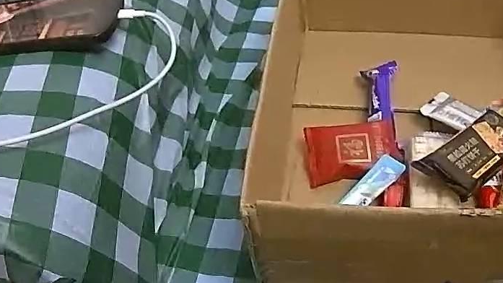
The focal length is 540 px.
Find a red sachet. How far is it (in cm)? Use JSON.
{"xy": [341, 151], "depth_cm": 44.9}
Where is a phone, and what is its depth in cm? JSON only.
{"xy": [60, 22], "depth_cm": 42.9}
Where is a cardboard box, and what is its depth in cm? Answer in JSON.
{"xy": [481, 31], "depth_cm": 56.9}
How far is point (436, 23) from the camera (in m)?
0.574
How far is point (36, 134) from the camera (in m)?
0.349
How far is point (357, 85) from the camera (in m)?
0.536
